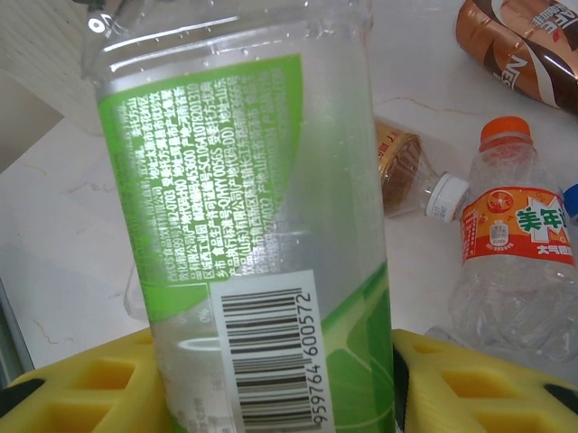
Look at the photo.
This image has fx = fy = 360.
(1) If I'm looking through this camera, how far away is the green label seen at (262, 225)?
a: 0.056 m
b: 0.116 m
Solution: a
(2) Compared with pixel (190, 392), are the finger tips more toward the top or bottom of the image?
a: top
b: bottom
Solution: a
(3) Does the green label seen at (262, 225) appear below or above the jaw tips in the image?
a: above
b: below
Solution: a
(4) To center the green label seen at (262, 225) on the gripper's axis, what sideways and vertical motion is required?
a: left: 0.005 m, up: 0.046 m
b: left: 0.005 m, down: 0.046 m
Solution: a
